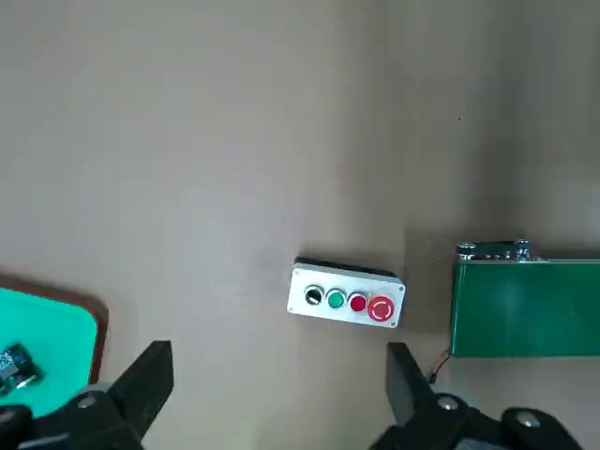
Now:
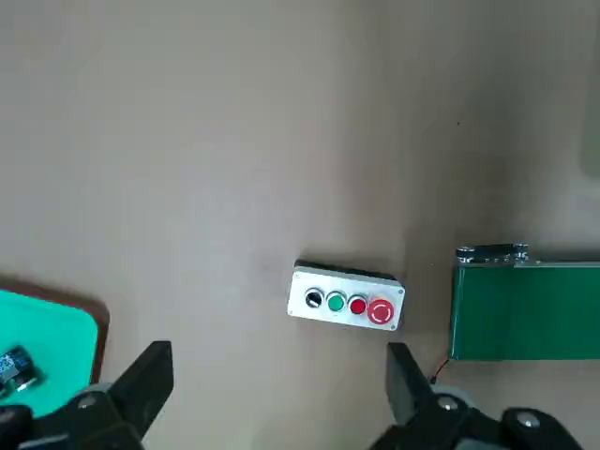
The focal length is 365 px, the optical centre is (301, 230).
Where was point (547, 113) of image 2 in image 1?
[549, 109]
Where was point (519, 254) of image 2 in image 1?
[521, 251]
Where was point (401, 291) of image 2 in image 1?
[402, 288]
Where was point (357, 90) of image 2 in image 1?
[357, 86]
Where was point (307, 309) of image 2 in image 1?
[307, 307]
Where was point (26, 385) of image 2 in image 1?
[26, 383]
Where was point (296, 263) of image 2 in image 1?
[296, 261]
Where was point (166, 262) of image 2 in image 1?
[165, 260]
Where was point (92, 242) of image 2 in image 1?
[91, 240]
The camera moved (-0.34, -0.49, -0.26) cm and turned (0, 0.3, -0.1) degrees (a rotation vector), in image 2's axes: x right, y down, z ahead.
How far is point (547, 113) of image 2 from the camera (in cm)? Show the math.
In image 1: (549, 109)
Lens distortion: small
Without the rotation = (549, 109) rotated by (0, -0.3, 0.1) degrees = (546, 110)
Shift in y = 110 - 113 = -3 px, too small to triangulate
Depth by eye ~ 56.5 cm
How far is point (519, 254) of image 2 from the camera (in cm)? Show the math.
In image 1: (521, 251)
Lens distortion: small
Without the rotation = (521, 251) rotated by (0, -0.3, 0.1) degrees = (518, 251)
Shift in y = 251 - 254 = -3 px, too small to triangulate
Depth by eye ~ 56.5 cm
